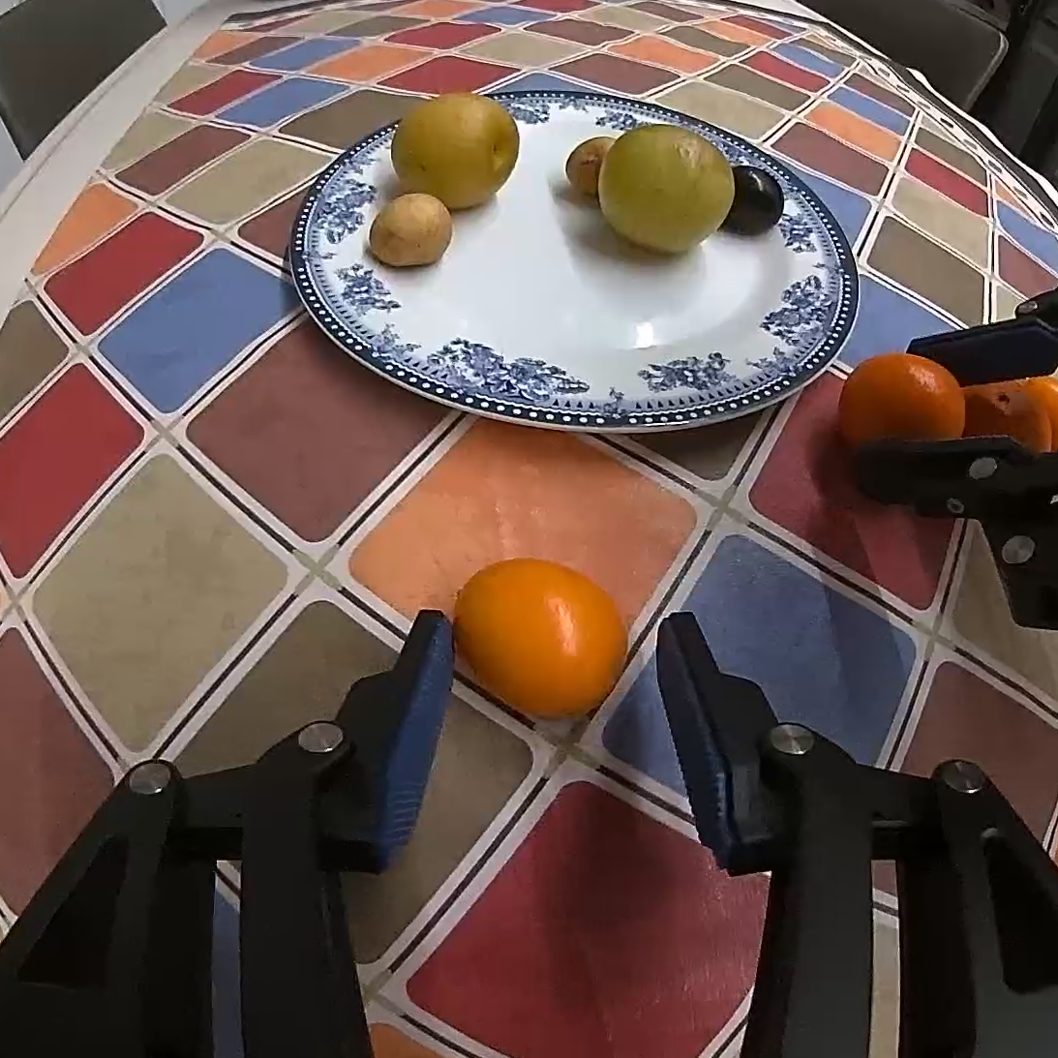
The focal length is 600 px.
Operator: Horizontal direction for moving the checked cloth at (224,439) to the smooth orange at (540,638)? (left/right)
Return JSON.
Robot: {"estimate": "right"}
Operator: Can you confirm whether the smooth orange at (540,638) is narrower than 9 centimeters? Return JSON.
Robot: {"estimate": true}
Operator: Which direction, right or left, gets the checked cloth at (224,439) over to the plate at (562,401)? Return JSON.
Robot: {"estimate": "right"}
